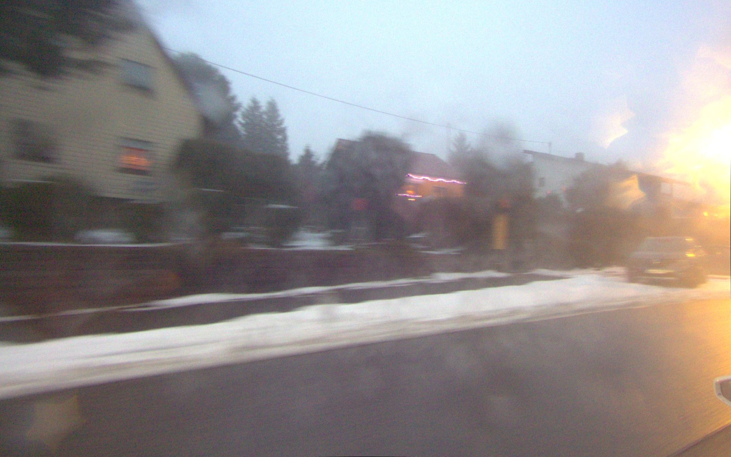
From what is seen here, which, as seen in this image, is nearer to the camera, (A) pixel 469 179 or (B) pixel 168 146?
(A) pixel 469 179

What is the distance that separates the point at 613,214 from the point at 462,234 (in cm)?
1250

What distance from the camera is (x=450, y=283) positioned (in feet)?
30.4

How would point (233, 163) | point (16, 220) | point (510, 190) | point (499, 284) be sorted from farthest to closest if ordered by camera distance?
1. point (233, 163)
2. point (510, 190)
3. point (499, 284)
4. point (16, 220)

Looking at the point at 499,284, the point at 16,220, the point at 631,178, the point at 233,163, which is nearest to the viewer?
the point at 16,220

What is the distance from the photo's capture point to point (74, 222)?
20.8ft

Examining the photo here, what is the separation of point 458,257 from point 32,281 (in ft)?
33.1

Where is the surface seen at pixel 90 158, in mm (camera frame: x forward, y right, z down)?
(13017, -9640, -2437)

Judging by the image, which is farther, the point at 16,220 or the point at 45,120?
the point at 45,120

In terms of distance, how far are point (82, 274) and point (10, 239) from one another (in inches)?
42.3

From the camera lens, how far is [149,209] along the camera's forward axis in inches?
275

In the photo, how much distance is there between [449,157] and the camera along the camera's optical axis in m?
13.8

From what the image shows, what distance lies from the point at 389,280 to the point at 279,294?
314 cm

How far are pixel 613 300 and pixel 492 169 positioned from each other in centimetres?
520

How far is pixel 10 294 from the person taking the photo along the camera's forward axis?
5.40 metres

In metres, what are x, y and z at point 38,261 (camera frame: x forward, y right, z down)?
(5.64, -4.97, 0.44)

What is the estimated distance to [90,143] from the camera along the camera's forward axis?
12995mm

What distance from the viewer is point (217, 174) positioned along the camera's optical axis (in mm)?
13284

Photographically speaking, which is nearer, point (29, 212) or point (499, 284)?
point (29, 212)

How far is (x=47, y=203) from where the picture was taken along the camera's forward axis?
20.2 ft

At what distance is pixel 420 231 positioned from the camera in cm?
1196

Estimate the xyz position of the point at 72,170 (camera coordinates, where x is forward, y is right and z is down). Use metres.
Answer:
(12.66, -10.01, -1.99)

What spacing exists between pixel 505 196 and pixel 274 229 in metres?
7.64
